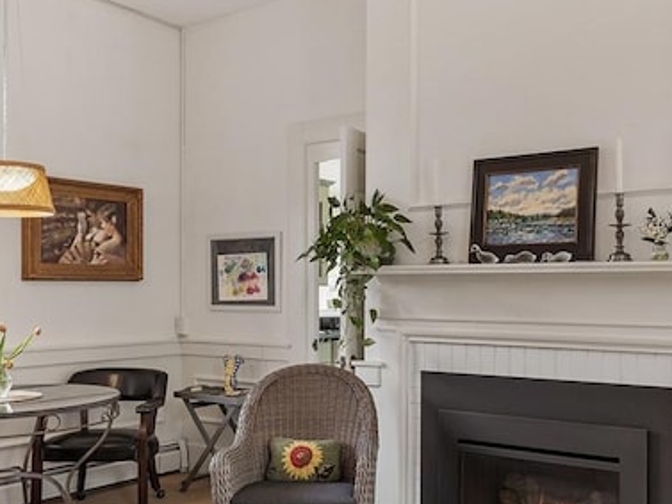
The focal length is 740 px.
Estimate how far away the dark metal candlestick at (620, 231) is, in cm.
302.5
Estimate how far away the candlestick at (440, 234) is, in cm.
348.0
